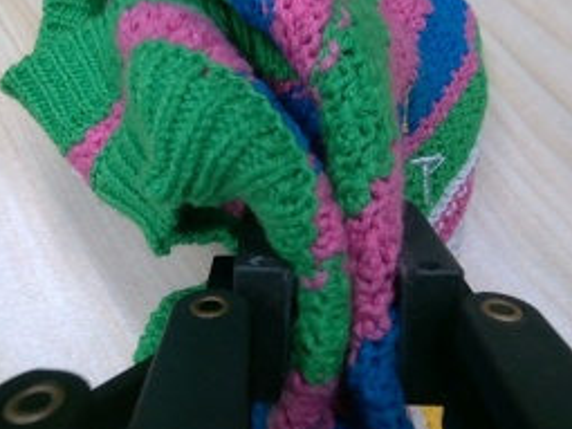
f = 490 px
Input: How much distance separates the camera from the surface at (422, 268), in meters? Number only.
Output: 0.075
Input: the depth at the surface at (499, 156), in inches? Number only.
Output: 6.1
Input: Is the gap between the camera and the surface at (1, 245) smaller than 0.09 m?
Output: No
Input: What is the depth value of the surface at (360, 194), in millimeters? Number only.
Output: 77
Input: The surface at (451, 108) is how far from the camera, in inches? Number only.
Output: 4.5
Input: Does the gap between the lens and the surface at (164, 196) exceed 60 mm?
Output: Yes
